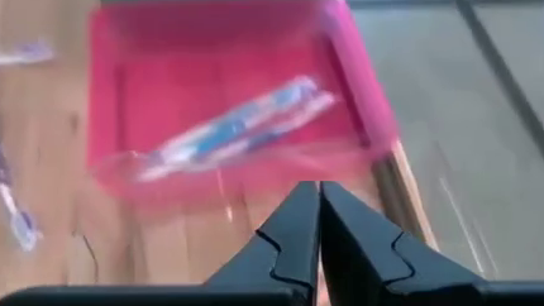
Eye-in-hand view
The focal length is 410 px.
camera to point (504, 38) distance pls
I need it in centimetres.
The camera is 176.3 centimetres from point (504, 38).
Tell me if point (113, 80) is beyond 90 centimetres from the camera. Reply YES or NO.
NO
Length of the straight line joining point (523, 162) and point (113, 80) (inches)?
That's roughly 59.4 inches.
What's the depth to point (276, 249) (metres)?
0.070 metres, roughly.
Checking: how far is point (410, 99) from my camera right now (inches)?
I'd say 60.5 inches.
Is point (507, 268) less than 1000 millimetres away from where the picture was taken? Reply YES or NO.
NO
